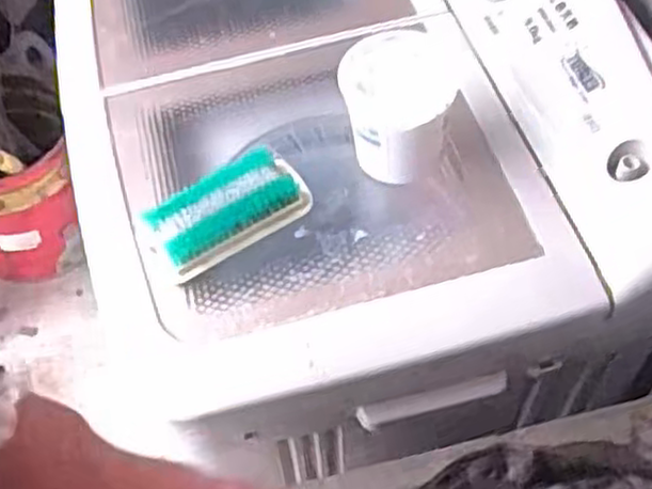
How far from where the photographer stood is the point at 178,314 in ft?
2.01

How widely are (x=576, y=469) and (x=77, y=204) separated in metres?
1.36

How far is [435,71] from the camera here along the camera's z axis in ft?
2.07

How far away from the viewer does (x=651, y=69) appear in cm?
60.7

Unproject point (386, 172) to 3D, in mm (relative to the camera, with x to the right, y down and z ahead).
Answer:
(49, -58, 646)

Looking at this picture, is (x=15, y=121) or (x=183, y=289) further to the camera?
(x=15, y=121)

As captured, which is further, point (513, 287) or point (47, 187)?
point (47, 187)

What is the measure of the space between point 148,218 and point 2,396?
0.27 m

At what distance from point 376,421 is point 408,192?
0.606 feet

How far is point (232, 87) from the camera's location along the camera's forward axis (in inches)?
29.86

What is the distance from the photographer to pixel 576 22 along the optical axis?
664mm

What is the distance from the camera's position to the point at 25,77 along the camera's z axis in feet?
4.97

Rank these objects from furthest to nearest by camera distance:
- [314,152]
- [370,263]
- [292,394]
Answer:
[314,152], [370,263], [292,394]

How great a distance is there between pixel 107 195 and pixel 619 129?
127.3 centimetres

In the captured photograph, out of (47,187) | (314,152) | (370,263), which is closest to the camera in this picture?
(370,263)

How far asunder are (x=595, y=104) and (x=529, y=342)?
19.8cm

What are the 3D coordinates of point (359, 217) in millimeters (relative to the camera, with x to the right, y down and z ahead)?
(27, -22, 646)

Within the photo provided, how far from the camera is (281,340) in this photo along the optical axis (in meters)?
0.57

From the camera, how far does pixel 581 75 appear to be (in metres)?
0.64

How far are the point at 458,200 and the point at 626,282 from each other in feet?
0.48

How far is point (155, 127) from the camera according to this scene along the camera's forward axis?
0.75 m

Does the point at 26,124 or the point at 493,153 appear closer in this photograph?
the point at 493,153

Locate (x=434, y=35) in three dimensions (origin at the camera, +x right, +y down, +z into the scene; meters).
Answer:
(0.088, -0.168, 0.643)
